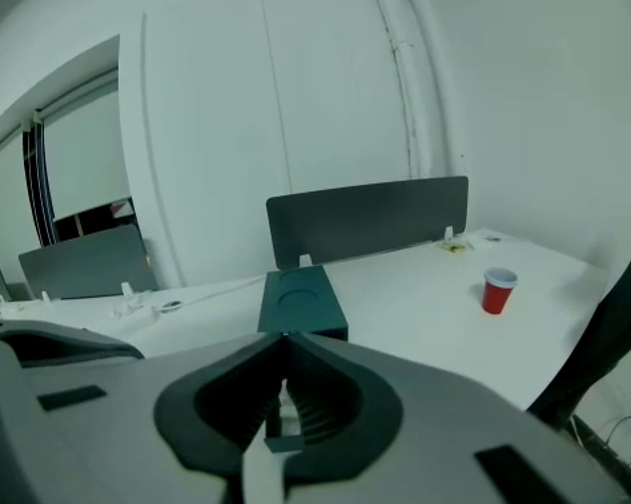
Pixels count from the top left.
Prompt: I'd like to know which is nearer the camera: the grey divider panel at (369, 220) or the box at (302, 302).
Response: box

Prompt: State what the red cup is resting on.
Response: The red cup is on the white table.

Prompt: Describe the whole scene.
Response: A gripper fills the foreground, facing a white table in a pale room. A dark green box and a red cup with a whitish top are on the table, with dark grey divider panels standing behind them. White walls, pipes and a window with a blind are in the background.

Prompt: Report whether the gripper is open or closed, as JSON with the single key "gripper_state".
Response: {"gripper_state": "closed"}

